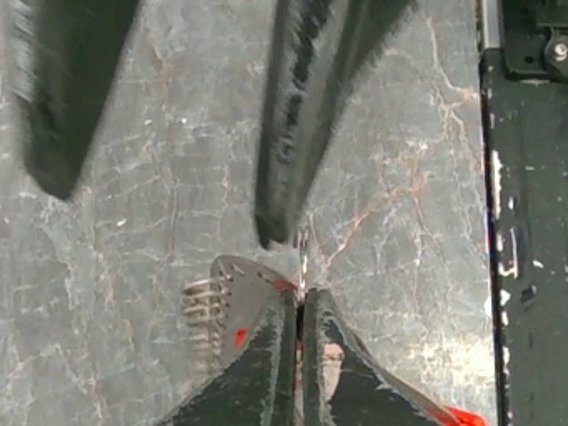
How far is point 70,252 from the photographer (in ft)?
1.466

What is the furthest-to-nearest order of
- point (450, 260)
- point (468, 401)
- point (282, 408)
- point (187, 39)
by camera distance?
point (187, 39)
point (450, 260)
point (468, 401)
point (282, 408)

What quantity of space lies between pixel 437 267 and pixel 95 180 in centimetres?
22.1

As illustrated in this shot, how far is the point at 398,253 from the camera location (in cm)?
42.5

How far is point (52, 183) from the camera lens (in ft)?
0.374

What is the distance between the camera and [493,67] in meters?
0.469

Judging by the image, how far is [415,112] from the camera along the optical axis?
1.515ft

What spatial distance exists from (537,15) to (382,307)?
0.220 metres

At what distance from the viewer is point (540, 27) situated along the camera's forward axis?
1.515ft

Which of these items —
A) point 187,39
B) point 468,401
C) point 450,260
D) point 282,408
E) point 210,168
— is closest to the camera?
point 282,408

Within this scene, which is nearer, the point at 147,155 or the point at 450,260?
the point at 450,260

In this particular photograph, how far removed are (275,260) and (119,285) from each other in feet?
0.311

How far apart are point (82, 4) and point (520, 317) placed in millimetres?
350

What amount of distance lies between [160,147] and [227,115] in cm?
4.8

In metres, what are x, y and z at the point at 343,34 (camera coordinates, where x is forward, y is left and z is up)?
(0.099, -0.008, 0.025)

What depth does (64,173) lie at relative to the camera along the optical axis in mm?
113

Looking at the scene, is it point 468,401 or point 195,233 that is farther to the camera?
point 195,233

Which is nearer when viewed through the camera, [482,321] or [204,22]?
[482,321]

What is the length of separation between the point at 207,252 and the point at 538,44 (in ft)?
0.825

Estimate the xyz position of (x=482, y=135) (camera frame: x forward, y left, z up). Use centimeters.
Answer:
(45.1, -12.5, 4.9)

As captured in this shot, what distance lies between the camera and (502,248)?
0.419 meters

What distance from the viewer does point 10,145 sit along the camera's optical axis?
0.483m

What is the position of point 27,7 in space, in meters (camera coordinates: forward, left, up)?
(0.100, 0.035, 0.028)
